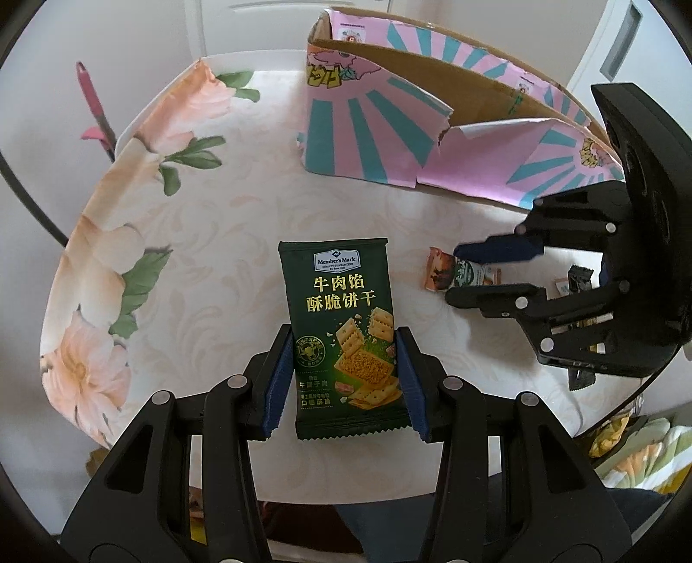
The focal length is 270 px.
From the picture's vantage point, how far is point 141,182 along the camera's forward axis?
0.564 feet

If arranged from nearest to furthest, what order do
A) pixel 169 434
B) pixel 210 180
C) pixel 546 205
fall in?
pixel 169 434 < pixel 546 205 < pixel 210 180

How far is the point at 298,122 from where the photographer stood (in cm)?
22.3

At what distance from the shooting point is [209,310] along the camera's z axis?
13.5 centimetres

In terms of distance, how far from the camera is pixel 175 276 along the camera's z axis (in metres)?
0.141

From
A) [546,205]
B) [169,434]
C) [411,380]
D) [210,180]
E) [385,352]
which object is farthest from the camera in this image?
[210,180]

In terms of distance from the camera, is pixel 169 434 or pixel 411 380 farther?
pixel 411 380

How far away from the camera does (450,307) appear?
15.4 centimetres

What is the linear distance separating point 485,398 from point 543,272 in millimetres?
161

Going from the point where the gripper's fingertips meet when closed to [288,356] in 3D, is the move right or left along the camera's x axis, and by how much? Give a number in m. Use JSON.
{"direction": "left", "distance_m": 0.023}

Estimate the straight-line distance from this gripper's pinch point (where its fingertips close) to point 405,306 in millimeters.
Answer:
41

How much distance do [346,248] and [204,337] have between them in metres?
0.092

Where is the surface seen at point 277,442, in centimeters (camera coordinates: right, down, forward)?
(-3.4, 8.8, 10.8)

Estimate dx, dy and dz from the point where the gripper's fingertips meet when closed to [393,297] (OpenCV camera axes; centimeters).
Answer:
(2.8, -1.6, 2.2)

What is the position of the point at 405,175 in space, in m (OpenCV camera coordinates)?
(0.044, -0.065, 0.186)

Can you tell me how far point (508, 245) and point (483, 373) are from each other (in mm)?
79

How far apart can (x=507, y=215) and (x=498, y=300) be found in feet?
0.364

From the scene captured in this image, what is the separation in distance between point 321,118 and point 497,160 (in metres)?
0.128

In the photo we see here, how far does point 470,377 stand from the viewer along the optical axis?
0.439ft

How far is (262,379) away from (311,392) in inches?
1.31

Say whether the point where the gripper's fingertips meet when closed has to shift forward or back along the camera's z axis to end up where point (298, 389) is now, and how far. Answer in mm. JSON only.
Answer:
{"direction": "back", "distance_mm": 25}

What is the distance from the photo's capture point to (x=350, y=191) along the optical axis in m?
0.187

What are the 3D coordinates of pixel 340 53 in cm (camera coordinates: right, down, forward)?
(-0.3, -10.9, 10.7)

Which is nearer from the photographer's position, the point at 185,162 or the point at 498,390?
the point at 498,390

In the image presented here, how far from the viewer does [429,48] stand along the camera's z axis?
0.213 meters

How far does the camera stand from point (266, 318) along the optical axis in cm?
13.8

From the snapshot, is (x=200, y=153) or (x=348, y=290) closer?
(x=348, y=290)
